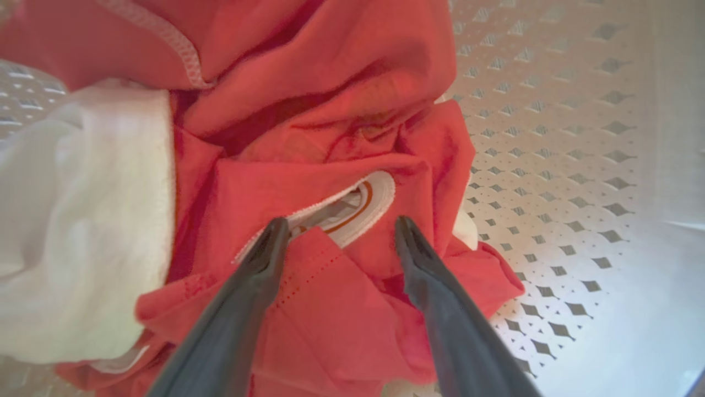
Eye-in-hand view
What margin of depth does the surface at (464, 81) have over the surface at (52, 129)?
4 centimeters
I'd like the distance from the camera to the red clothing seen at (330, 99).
10 centimeters
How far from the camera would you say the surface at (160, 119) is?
10 centimeters
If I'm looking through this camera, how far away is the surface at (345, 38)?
9 centimeters
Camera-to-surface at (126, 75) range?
9 centimeters
